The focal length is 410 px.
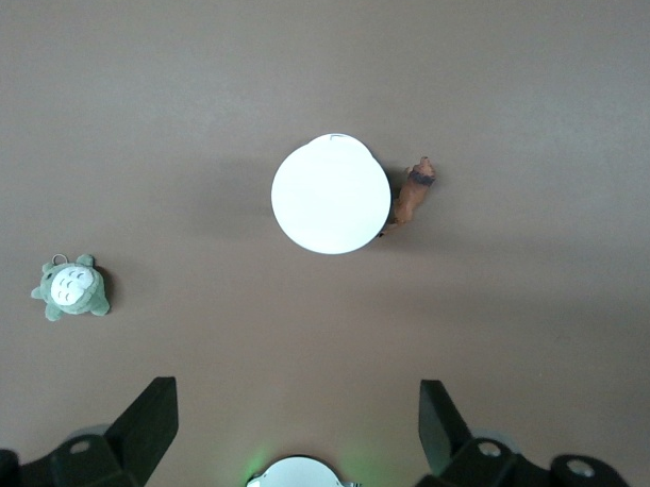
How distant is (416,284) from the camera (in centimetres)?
64.0

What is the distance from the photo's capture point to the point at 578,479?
0.092 meters

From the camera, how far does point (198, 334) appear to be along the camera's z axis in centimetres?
67.3

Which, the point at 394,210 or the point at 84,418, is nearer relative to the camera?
the point at 394,210

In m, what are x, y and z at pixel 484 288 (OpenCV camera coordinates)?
(0.247, 0.070, 0.636)

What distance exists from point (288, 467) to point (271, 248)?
384 millimetres

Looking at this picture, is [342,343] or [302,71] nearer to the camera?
[302,71]

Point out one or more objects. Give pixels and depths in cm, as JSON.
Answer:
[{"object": "lion statue", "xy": [414, 194], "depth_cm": 55.7}]

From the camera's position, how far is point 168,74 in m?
0.595

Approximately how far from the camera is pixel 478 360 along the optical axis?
0.659 m

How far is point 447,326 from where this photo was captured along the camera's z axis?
65.0 centimetres

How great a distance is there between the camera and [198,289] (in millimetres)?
657

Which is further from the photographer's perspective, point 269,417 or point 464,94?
point 269,417

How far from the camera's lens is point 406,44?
57.4cm

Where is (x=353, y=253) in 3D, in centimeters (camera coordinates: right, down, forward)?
(4.4, 1.6, 63.5)

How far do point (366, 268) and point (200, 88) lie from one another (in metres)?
0.361

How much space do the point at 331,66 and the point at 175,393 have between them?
53.5cm

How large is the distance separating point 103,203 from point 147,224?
0.244 ft
